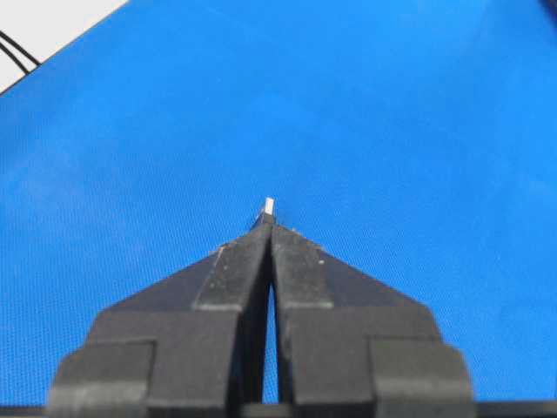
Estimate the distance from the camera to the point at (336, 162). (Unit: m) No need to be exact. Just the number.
0.32
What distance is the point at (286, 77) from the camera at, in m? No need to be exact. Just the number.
0.35
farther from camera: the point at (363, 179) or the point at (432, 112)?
point at (432, 112)
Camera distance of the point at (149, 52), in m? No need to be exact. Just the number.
0.34
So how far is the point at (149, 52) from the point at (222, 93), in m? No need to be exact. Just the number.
0.05
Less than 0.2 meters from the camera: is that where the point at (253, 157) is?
no
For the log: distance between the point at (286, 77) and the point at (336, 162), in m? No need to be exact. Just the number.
0.07
